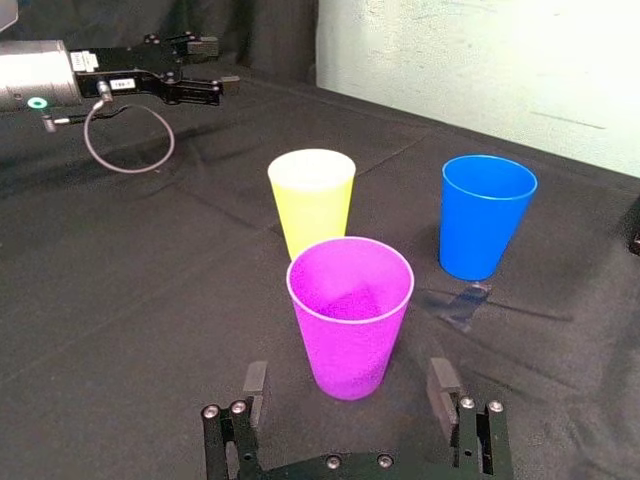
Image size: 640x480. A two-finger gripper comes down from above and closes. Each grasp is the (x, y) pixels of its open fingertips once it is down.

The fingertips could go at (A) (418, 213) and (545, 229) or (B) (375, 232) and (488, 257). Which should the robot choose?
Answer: A

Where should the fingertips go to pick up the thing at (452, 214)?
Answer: [[422, 199], [540, 223]]

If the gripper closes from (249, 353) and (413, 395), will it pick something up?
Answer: No

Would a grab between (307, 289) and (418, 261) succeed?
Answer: No

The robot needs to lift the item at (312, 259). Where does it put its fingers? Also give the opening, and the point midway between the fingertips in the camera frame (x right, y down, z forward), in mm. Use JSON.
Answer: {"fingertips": [[271, 312], [427, 317]], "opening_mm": 86, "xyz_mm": [13, 38, 217]}

